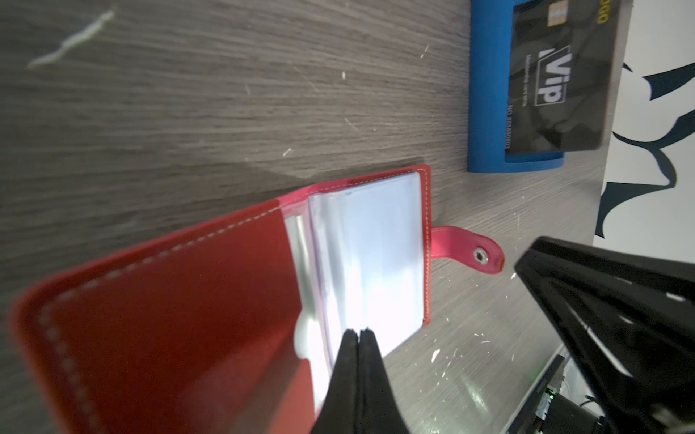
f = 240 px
depth of the dark VIP credit card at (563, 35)
In centimeters, please. Answer: 14.3
How big is the sideways gap from the hand to the dark VIP credit card, and which way? In centimeters, please. Positive means left. Answer: -12.6
Side offset from my fingertips to the card holder at (170, 338)? In centimeters, please. Positive means left. Answer: 5.9
